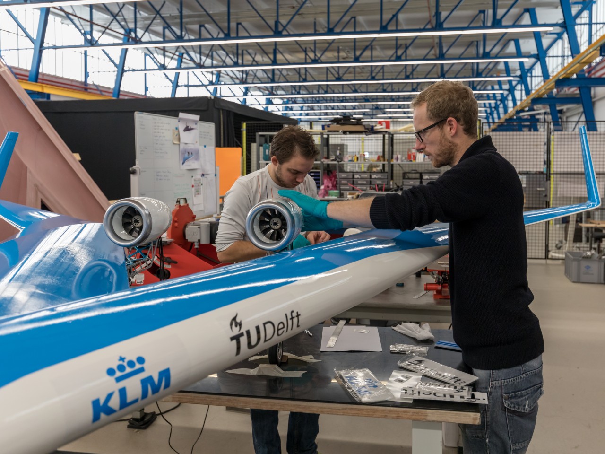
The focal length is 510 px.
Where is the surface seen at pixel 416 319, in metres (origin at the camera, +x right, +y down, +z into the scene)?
(0.69, 0.56, 3.10)

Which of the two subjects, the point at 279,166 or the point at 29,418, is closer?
the point at 29,418

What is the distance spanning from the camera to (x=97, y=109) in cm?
1130

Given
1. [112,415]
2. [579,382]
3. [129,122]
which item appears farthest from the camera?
[129,122]

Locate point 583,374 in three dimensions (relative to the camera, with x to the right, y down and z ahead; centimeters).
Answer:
(227, 119, 411)

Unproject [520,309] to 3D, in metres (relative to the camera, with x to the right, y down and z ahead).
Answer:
(0.66, 0.25, 1.55)

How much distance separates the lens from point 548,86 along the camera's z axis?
1210cm

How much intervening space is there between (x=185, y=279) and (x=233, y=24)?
17.3 m

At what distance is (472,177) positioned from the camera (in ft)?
4.81

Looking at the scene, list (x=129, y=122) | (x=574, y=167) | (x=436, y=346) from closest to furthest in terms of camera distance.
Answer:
1. (x=436, y=346)
2. (x=574, y=167)
3. (x=129, y=122)

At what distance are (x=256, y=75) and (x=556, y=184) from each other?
54.5 ft

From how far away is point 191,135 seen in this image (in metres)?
6.45

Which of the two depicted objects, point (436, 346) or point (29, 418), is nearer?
point (29, 418)

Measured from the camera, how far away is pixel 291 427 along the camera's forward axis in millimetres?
2376

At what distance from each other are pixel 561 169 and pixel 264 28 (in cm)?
1136

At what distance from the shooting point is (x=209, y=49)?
815 inches

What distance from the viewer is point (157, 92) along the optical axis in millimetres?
23193

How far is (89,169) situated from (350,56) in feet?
39.3

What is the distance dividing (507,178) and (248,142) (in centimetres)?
1017

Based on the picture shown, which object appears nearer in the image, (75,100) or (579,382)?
(579,382)

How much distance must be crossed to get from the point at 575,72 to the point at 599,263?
4948mm

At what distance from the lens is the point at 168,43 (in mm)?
12479

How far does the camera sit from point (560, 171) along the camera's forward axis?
9.03 meters
